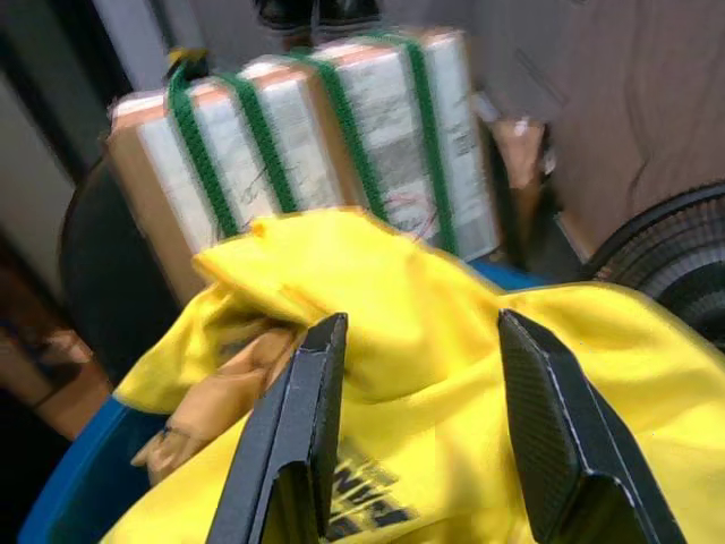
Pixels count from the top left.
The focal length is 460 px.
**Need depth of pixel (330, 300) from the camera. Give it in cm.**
21.5 cm.

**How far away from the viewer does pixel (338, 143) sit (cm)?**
28.6 cm.

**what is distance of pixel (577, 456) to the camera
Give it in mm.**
69 mm.

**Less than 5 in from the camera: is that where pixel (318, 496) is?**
Yep.

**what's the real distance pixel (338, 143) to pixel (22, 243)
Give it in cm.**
84.3 cm.

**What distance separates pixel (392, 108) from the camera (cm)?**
29.3 cm.

